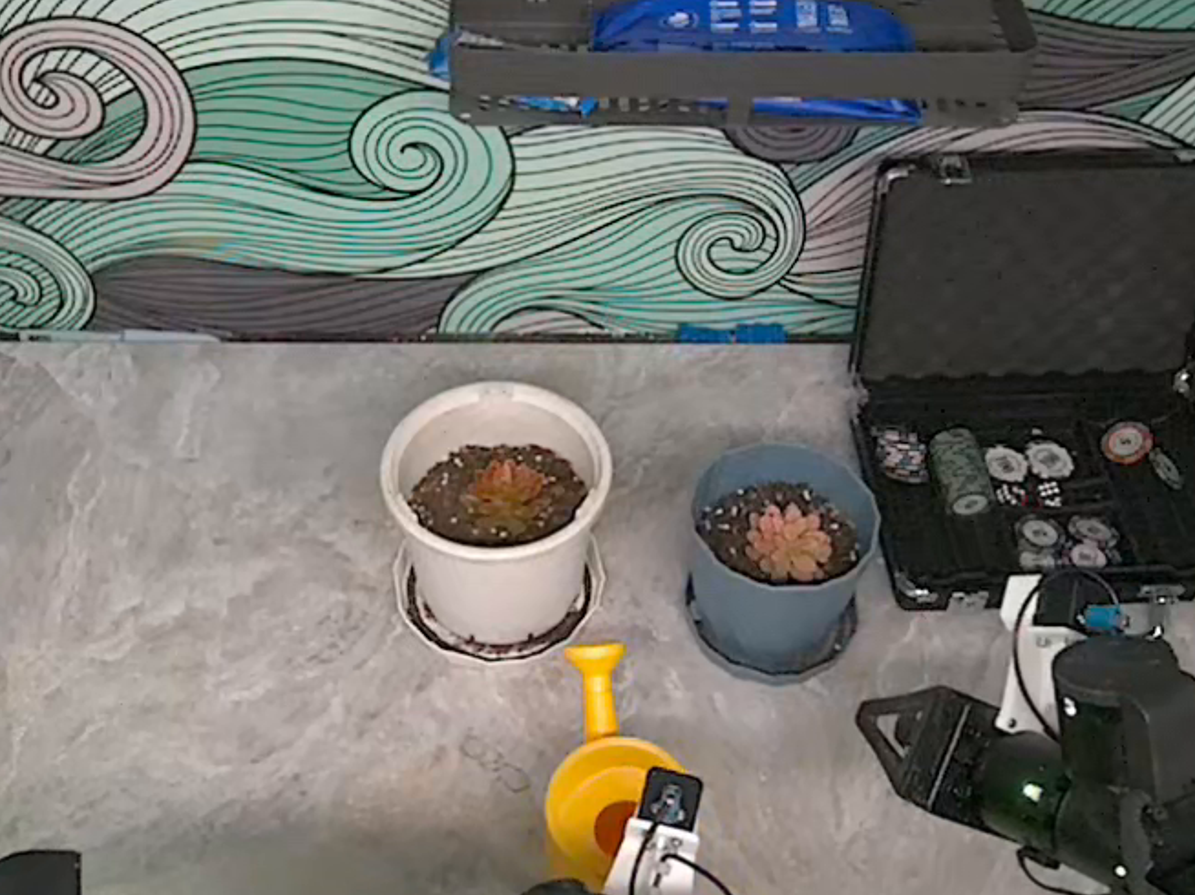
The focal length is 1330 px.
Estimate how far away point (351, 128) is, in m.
1.12
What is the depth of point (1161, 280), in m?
1.10
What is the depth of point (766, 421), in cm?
117.8
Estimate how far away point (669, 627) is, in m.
1.03
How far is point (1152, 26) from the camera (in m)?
1.03
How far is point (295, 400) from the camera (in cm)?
118.9
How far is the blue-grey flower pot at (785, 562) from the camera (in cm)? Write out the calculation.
True size ~ 17.5 cm
Edges: (785, 446), (785, 678)
Size in the image = 678 - 446 = 232 px
Distance from the camera = focal length * true size / size in the image = 1330 * 17.5 / 232 = 100.3 cm
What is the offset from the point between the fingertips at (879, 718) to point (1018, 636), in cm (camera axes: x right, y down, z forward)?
5.4, -6.3, -9.0
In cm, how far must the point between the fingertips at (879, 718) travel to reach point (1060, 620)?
14.2
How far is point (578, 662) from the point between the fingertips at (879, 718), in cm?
19.8
